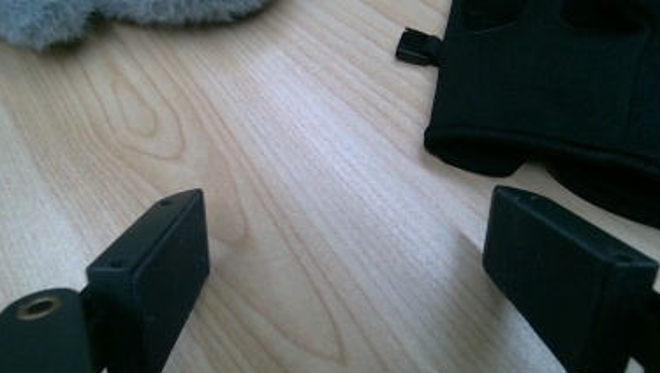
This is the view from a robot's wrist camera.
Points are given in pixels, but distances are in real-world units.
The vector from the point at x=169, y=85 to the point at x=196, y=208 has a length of 7.0 cm.
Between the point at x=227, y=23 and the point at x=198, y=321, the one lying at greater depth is the point at x=227, y=23.
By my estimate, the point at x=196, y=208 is 8.1 cm from the camera.
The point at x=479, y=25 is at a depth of 13.4 cm.
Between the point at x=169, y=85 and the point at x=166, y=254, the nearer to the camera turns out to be the point at x=166, y=254.
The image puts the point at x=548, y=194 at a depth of 11.8 cm.
